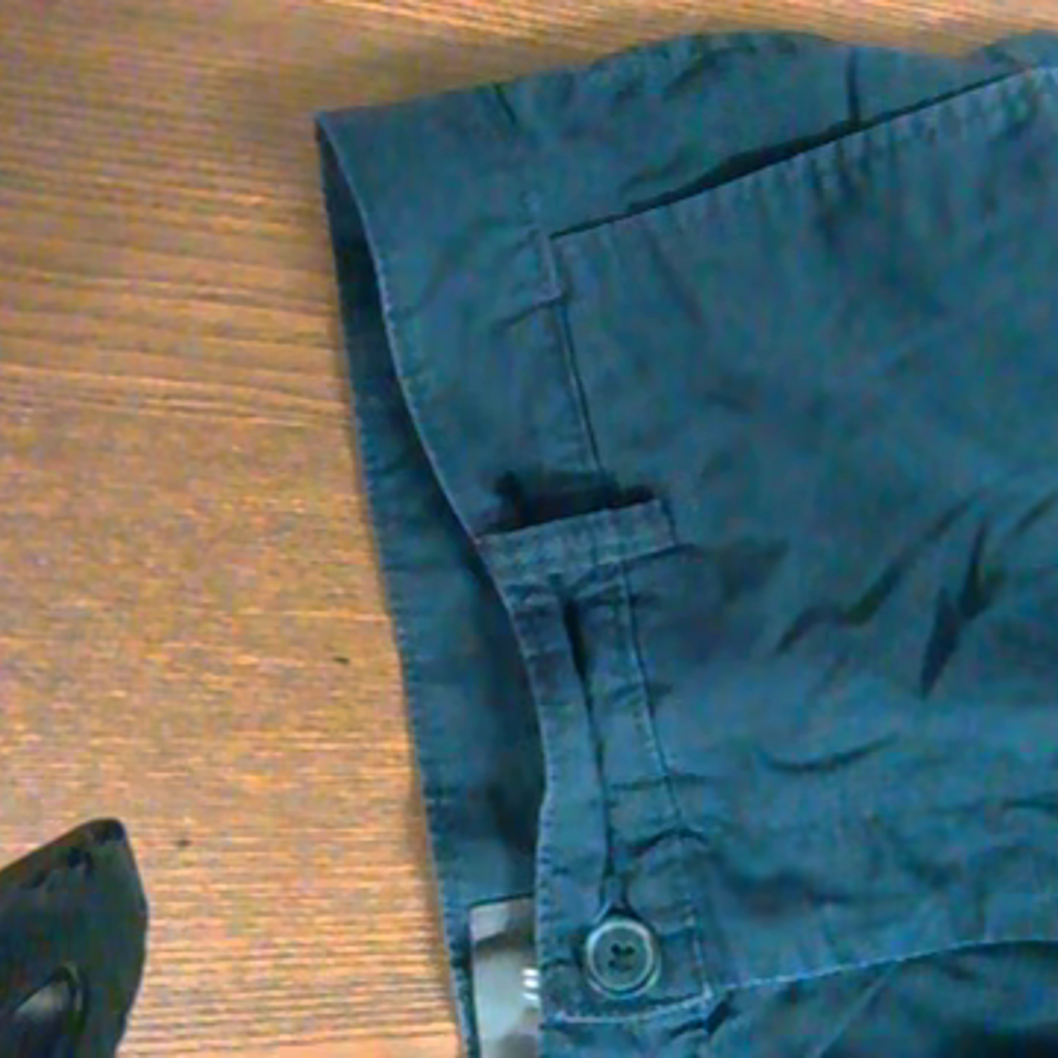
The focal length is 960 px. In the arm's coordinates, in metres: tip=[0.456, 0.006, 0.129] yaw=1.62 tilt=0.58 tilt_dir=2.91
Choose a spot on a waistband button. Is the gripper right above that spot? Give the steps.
Waistband button: at (615, 953)
Spot straight below the gripper: (507, 730)
Error right in the picture ≈ 0.027 m
Error up in the picture ≈ -0.051 m
Picture right, in the arm's axes = (cos(yaw), sin(yaw)) = (cos(1.62), sin(1.62)) = (-0.049, 0.999)
Picture up, in the arm's axes = (-sin(yaw), cos(yaw)) = (-0.999, -0.049)
Move = error right * picture right + error up * picture up = 0.027 * (-0.049, 0.999) + (-0.051) * (-0.999, -0.049) = (0.050, 0.029) m
Goal = tip + move = (0.456, 0.006) + (0.050, 0.029) = (0.506, 0.035) m
Distance to move = sqrt(0.050^2 + 0.029^2) = 0.058 m
Lined up (within 0.02 m)? 0.058 >= 0.02, so no
